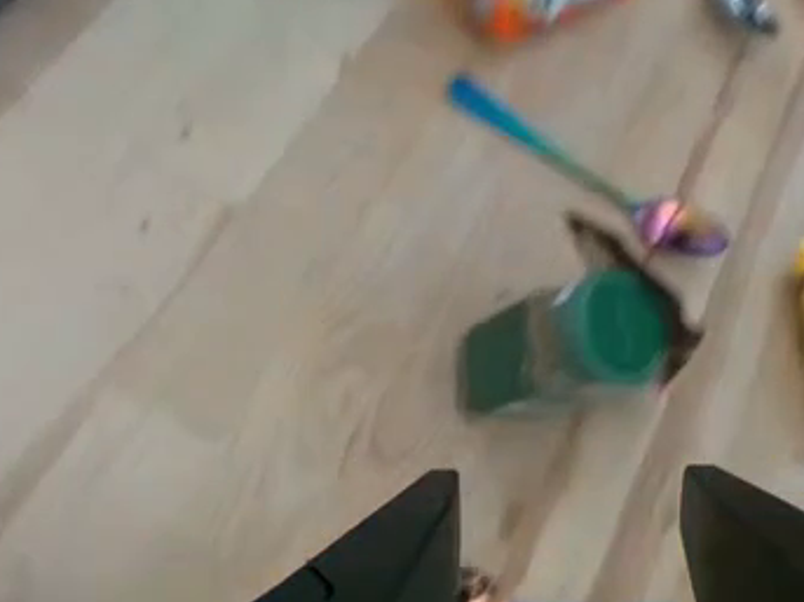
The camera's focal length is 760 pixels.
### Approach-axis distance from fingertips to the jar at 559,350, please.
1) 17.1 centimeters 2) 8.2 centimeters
1)

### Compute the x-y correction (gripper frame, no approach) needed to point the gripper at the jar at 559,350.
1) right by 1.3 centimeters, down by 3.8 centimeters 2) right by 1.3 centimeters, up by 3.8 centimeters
1)

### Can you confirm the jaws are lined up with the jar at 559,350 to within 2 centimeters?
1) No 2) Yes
1)

